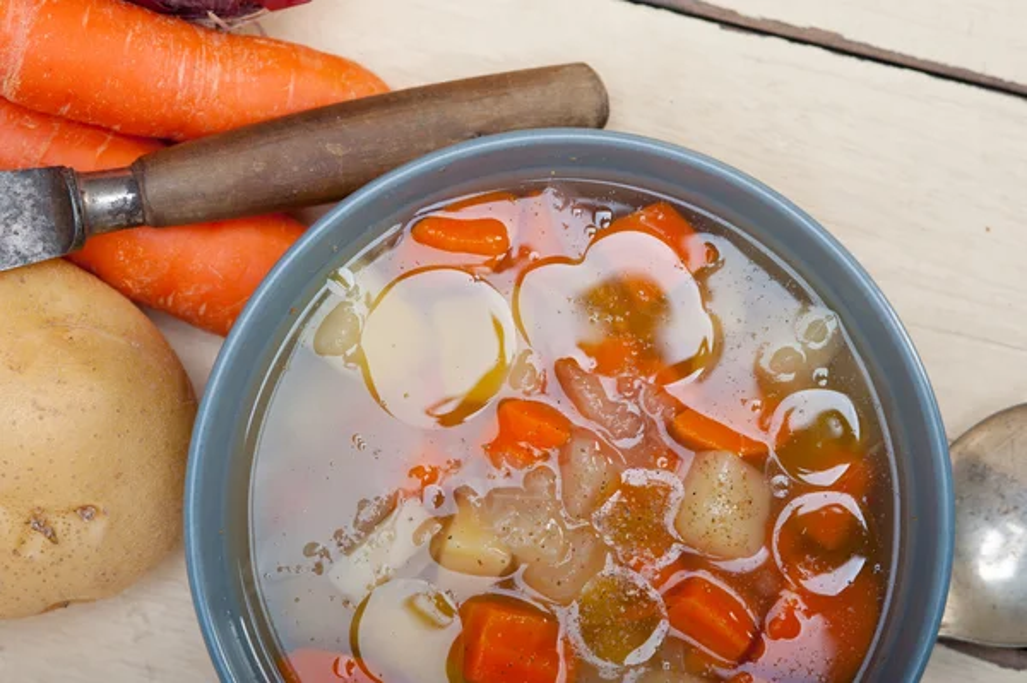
Does the wooden knife handle at (355,142) surpass 30mm in width?
(a) Yes (b) No
b
Does the oil droplet on broth at (437,346) surpass 14mm in width?
(a) No (b) Yes
b
Along whichever side is longest, how long is the wooden knife handle at (355,142)?
(a) 140mm (b) 210mm (c) 63mm (d) 94mm
d
distance from camera to the wooden knife handle at (355,142)?
(a) 320mm (b) 576mm
a
Estimate the camera's range to the raw carrot at (192,266).
(a) 337mm (b) 227mm
a
